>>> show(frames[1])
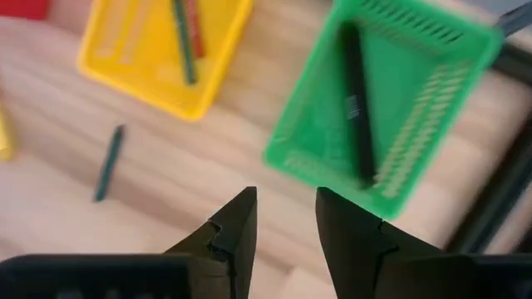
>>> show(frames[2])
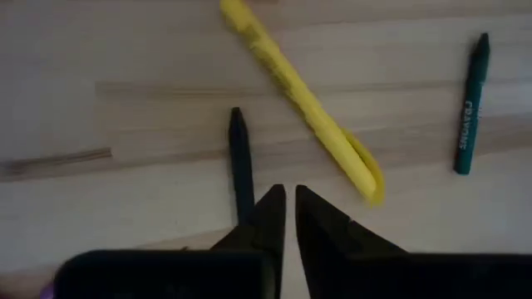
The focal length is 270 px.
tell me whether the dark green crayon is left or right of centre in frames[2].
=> Right
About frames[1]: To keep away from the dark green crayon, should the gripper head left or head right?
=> Right
